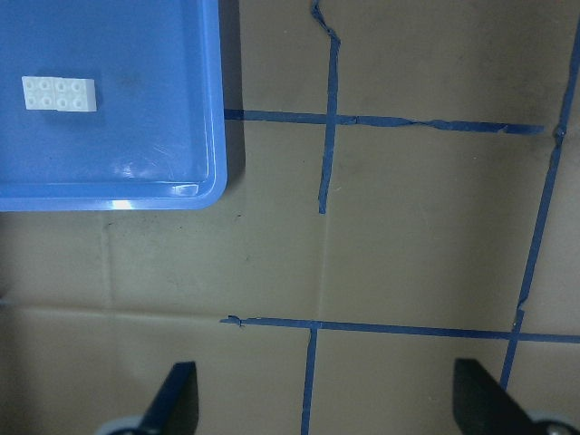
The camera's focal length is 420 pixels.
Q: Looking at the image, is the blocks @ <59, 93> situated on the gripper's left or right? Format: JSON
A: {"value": "left"}
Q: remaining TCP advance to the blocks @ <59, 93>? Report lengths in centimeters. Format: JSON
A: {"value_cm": 27.2}
